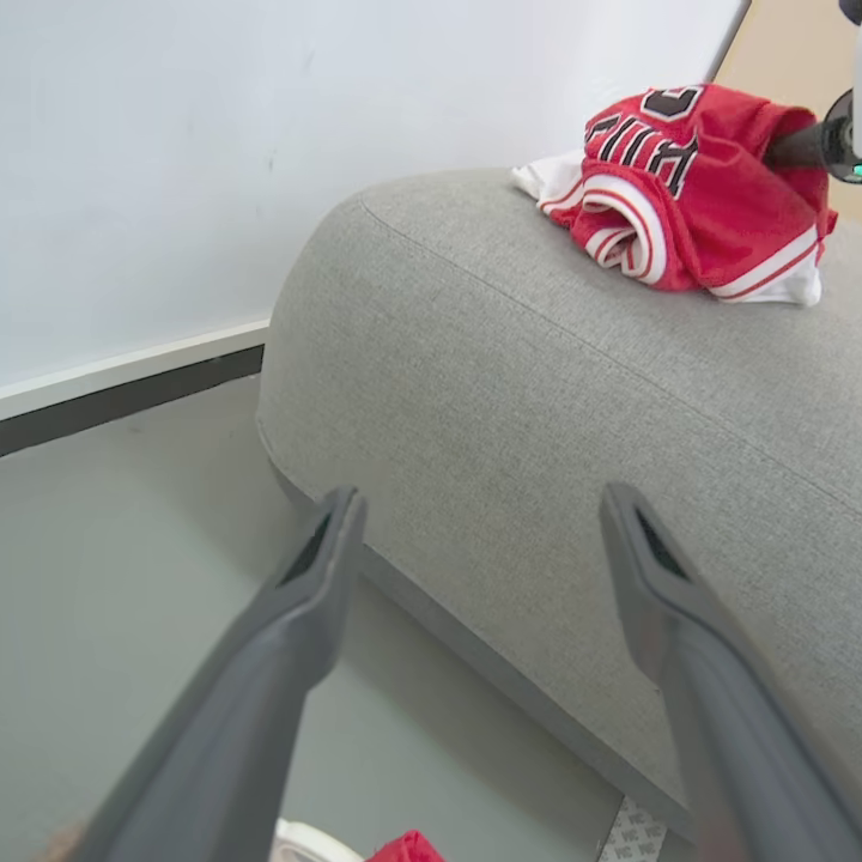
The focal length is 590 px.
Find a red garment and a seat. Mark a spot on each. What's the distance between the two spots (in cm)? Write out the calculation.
Red garment: at (696, 180), depth ≈ 33.7 cm
Seat: at (660, 418), depth ≈ 31.8 cm
Difference in the image plane ≈ 14.4 cm
Depth difference = 33.7 - 31.8 = 1.9 cm
Distance = sqrt(difference in the image plane^2 + depth difference^2) = sqrt(14.4^2 + 1.9^2) = 14.5 cm
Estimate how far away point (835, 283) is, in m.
0.46
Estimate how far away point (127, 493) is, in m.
0.55
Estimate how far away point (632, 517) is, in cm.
9.6
